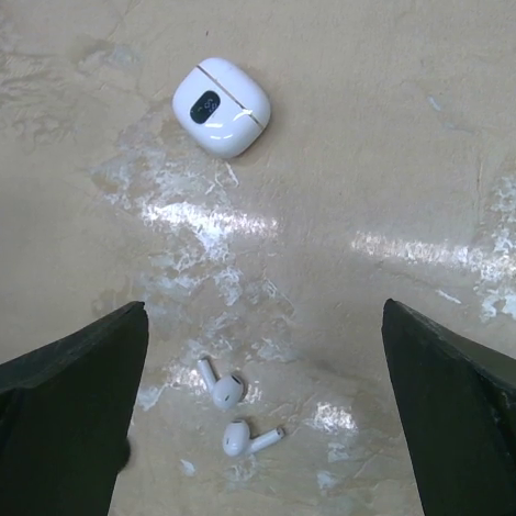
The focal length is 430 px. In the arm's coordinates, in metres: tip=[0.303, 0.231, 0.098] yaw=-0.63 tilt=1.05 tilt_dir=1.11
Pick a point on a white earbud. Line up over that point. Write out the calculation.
White earbud: pixel (238, 444)
Where the gripper would land: (311, 316)
Gap right in the image ≈ -0.037 m
Gap up in the image ≈ -0.066 m
Image right, in the arm's axes = (cos(yaw), sin(yaw)) = (cos(-0.63), sin(-0.63)) = (0.808, -0.589)
Image up, in the arm's axes = (-sin(yaw), cos(yaw)) = (0.589, 0.808)
Move = gap right × image right + gap up × image up = -0.037 × (0.808, -0.589) + (-0.066) × (0.589, 0.808) = (-0.069, -0.032) m
Goal = tip + move = (0.303, 0.231) + (-0.069, -0.032) = (0.234, 0.199) m
Length of the move = √((-0.069)² + (-0.032)²) = 0.076 m
Lined up before the move (within 0.02 m)? 0.076 ≥ 0.02, so no
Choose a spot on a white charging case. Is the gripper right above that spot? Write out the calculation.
White charging case: pixel (223, 109)
Where the gripper would land: (311, 316)
Gap right in the image ≈ -0.038 m
Gap up in the image ≈ 0.108 m
Image right, in the arm's axes = (cos(yaw), sin(yaw)) = (cos(-0.63), sin(-0.63)) = (0.808, -0.589)
Image up, in the arm's axes = (-sin(yaw), cos(yaw)) = (0.589, 0.808)
Move = gap right × image right + gap up × image up = -0.038 × (0.808, -0.589) + 0.108 × (0.589, 0.808) = (0.033, 0.110) m
Goal = tip + move = (0.303, 0.231) + (0.033, 0.110) = (0.336, 0.341) m
Length of the move = √(0.033² + 0.110²) = 0.115 m
Lined up (within 0.02 m)? 0.115 ≥ 0.02, so no
